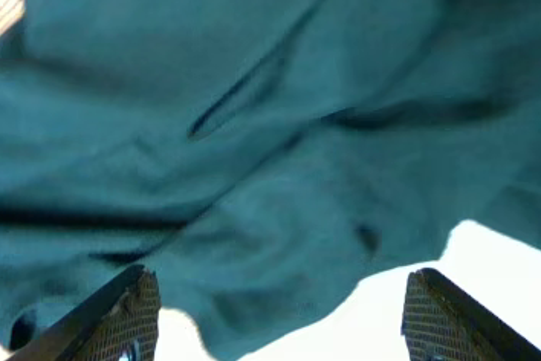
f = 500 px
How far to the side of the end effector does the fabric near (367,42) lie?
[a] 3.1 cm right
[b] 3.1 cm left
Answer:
a
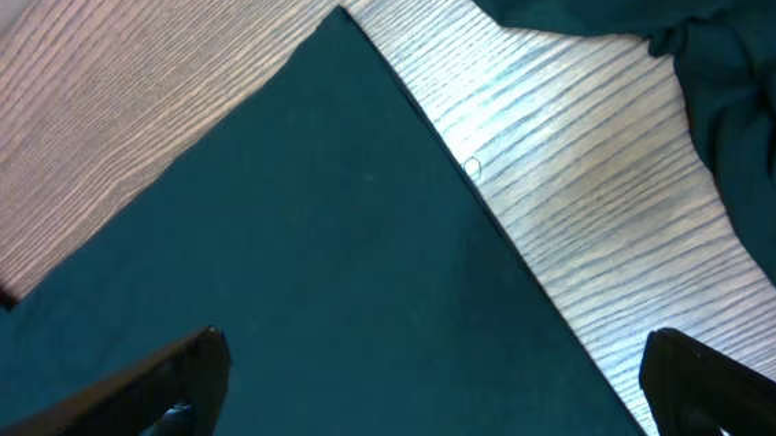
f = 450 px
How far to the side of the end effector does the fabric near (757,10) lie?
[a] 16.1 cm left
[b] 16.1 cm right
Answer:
b
